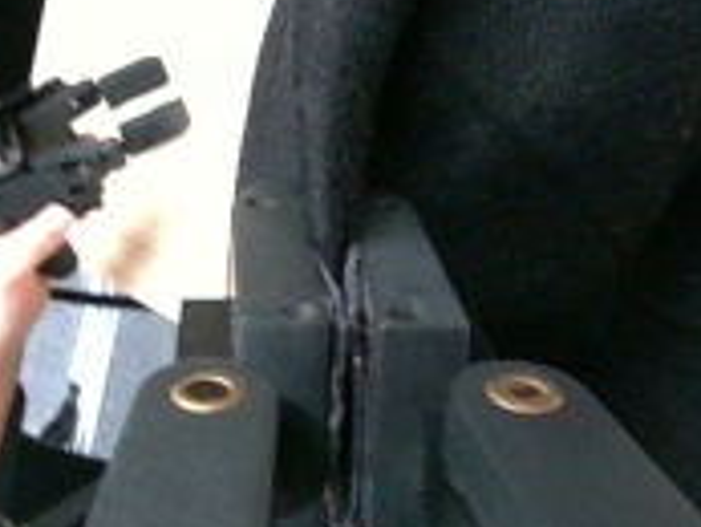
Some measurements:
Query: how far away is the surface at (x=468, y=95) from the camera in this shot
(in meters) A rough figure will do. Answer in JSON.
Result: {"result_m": 0.13}
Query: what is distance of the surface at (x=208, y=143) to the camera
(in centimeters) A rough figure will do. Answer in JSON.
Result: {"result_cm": 54}
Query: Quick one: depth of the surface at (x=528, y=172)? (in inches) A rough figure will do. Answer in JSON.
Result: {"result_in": 5}
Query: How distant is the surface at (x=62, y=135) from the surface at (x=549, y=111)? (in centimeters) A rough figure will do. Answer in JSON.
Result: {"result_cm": 42}
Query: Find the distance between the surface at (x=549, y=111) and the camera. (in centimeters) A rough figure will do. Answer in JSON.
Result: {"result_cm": 13}
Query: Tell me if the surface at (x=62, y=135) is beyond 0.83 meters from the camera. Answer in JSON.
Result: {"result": false}
